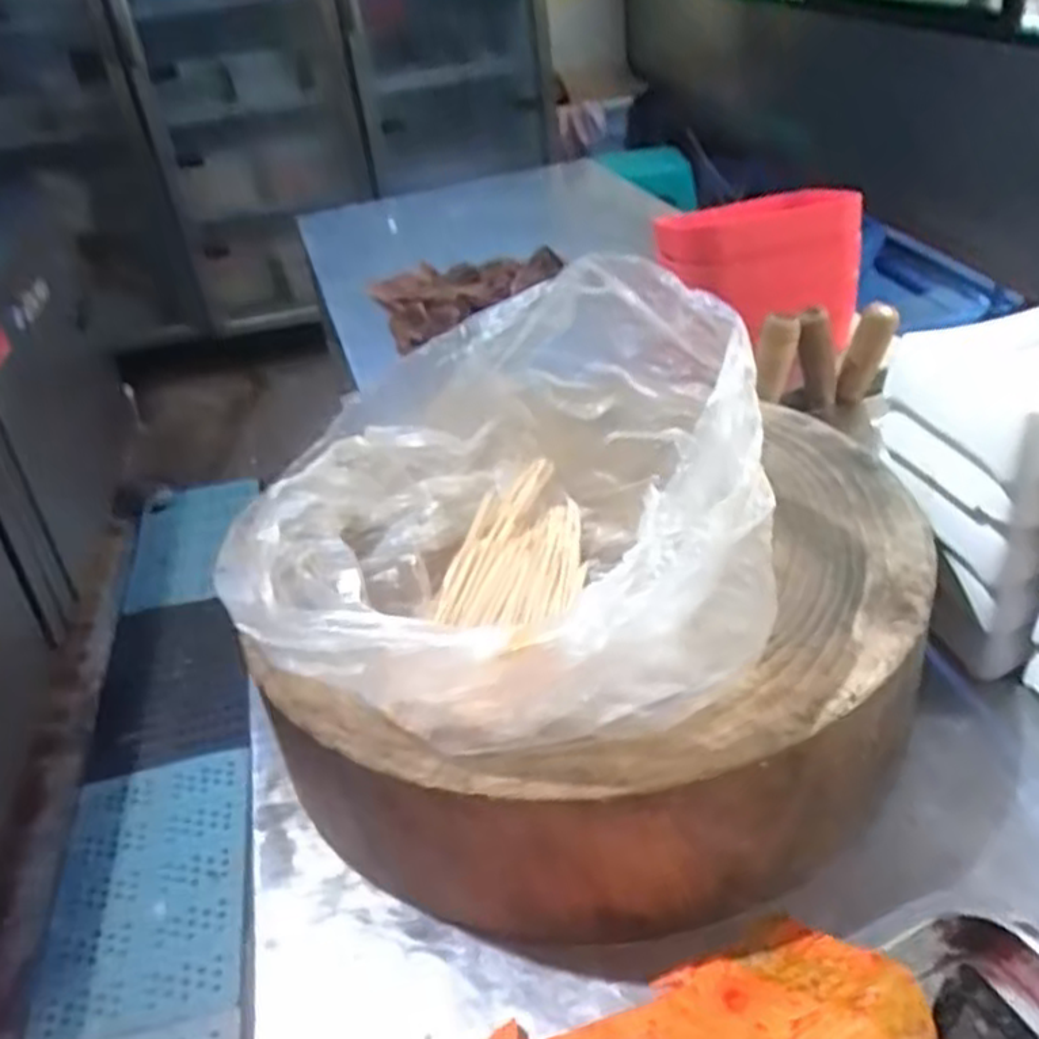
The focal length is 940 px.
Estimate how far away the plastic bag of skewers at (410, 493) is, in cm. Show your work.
Opposite edges: (217, 573), (774, 573)
Actual span: about 29.9 cm
Span in the image = 774 - 217 = 557 px
Depth = focal length * actual span / span in the image = 940 * 29.9 / 557 = 50.5 cm
